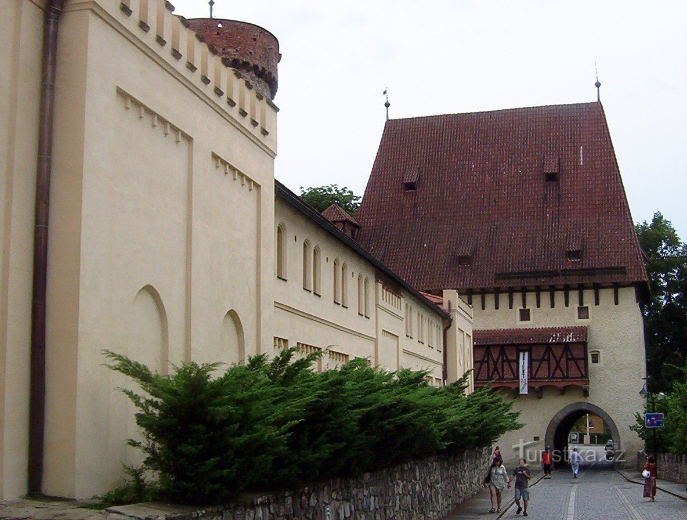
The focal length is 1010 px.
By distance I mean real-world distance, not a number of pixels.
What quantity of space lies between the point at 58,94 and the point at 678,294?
216 feet

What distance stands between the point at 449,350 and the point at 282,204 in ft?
79.4

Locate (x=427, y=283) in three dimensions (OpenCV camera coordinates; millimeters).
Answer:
(4907, 1366, 58531)

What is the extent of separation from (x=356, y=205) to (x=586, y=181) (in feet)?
57.0

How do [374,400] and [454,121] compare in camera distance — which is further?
[454,121]

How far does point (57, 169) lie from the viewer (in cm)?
990

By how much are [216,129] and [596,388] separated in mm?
45253

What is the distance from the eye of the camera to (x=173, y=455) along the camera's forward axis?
9.39 meters

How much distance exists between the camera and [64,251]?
9773mm

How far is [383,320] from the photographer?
31.1 meters

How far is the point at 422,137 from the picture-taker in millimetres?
65062

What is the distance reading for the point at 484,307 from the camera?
189 ft

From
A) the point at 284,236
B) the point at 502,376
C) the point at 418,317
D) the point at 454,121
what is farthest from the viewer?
the point at 454,121

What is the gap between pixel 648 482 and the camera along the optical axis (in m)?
29.2

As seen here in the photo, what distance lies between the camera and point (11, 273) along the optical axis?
930 cm

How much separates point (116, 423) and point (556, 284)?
4779cm

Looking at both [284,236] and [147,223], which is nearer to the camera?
[147,223]

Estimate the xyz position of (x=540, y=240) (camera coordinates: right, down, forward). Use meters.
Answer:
(11.38, -1.12, 58.19)

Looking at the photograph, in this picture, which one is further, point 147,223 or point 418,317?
point 418,317

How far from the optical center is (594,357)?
55406 millimetres

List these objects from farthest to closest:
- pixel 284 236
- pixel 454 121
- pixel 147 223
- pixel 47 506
pixel 454 121 → pixel 284 236 → pixel 147 223 → pixel 47 506

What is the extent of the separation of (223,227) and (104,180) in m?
3.39

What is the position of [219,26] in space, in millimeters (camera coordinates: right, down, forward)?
(-5059, -9513, 41125)
